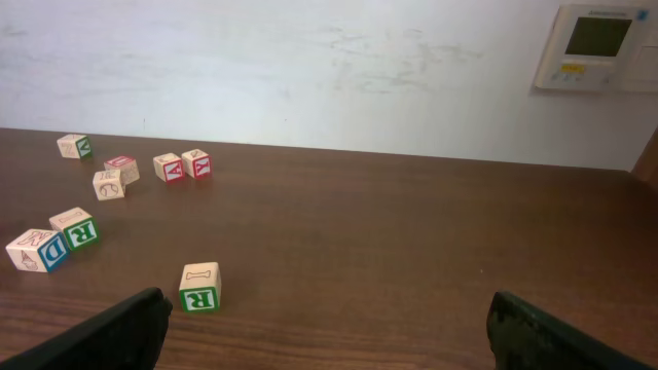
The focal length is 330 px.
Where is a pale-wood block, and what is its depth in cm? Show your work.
Location: (108, 184)
Edges: (106, 171), (111, 198)
Span in pixels = sqrt((111 - 106)^2 + (198 - 171)^2) = 27 px
True span ≈ 3.6 cm
Depth = focal length * true span / span in pixels = 330 * 3.6 / 27 = 44.0 cm
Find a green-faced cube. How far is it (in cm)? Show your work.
Location: (74, 222)
Edges: (67, 211), (83, 246)
Span in pixels = sqrt((83 - 67)^2 + (246 - 211)^2) = 38 px
True span ≈ 4.1 cm
Depth = focal length * true span / span in pixels = 330 * 4.1 / 38 = 35.6 cm
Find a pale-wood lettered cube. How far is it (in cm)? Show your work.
Location: (199, 289)
Edges: (199, 263), (199, 311)
Span in pixels = 311 - 263 = 48 px
True span ≈ 4.1 cm
Depth = focal length * true span / span in pixels = 330 * 4.1 / 48 = 28.2 cm
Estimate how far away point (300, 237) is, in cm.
39.2
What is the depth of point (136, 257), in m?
0.348
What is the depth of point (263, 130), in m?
0.616
